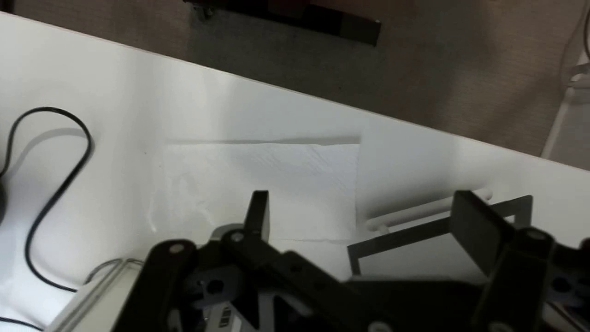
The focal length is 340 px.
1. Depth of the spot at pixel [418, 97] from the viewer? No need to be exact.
Approximately 112 centimetres.
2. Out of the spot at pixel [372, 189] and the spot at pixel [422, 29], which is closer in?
The spot at pixel [372, 189].
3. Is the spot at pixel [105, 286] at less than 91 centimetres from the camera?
Yes.
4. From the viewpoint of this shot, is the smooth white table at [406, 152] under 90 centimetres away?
Yes.
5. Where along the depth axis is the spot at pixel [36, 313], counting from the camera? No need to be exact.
Approximately 48 centimetres.
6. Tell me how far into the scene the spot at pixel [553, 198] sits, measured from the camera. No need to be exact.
Approximately 55 centimetres.
